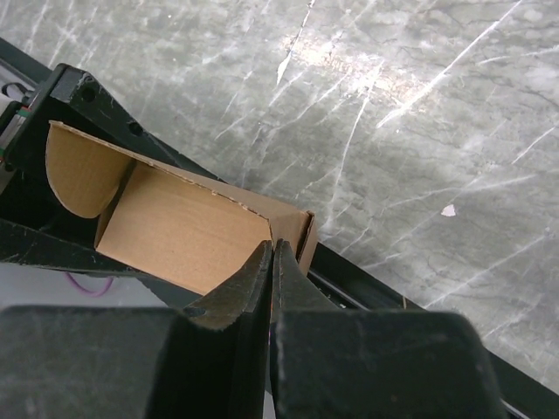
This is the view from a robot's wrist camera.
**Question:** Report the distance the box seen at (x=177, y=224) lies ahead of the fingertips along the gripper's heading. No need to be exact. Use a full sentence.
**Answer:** The forward offset of the box from the gripper's fingertips along the approach axis is 0.03 meters.

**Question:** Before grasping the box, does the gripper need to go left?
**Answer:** yes

